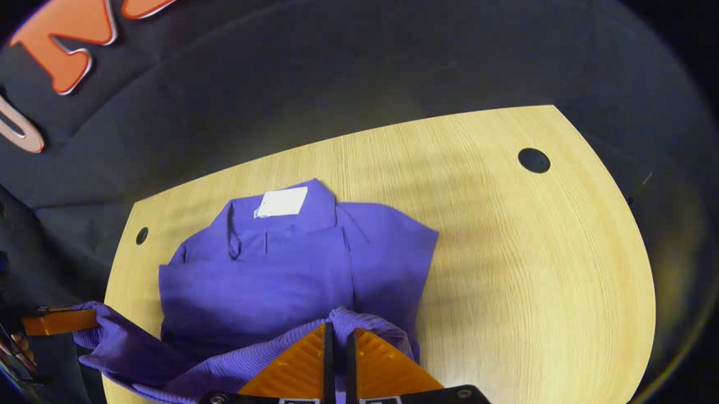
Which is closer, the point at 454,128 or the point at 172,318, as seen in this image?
the point at 172,318

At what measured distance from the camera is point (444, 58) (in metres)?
0.303

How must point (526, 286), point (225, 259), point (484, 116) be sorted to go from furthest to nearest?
1. point (484, 116)
2. point (225, 259)
3. point (526, 286)

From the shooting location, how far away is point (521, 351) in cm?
20.2

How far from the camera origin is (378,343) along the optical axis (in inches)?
4.55

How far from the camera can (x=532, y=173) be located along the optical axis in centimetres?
34.6

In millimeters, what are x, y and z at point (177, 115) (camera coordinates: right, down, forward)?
(-278, -161, 322)

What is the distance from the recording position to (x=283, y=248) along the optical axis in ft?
1.174

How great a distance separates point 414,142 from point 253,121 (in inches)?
10.58

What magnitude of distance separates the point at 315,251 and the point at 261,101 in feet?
0.850

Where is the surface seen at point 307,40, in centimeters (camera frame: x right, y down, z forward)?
(-5.5, -22.0, 25.7)

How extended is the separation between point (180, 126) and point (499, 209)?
506 millimetres

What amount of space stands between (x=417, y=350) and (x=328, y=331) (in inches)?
6.65

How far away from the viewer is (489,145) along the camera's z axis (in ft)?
1.302

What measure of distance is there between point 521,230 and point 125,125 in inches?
24.93

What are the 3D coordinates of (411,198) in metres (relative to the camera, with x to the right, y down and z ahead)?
(0.075, -0.006, 0.374)

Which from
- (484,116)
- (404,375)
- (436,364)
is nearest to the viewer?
(404,375)

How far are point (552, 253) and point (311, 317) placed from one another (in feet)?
1.045

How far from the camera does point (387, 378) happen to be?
0.274 feet

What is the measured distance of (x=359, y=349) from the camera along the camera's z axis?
10.9cm

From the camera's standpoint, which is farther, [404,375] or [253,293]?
[253,293]

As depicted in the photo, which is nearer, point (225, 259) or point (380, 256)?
point (380, 256)

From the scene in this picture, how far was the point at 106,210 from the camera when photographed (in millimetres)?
518
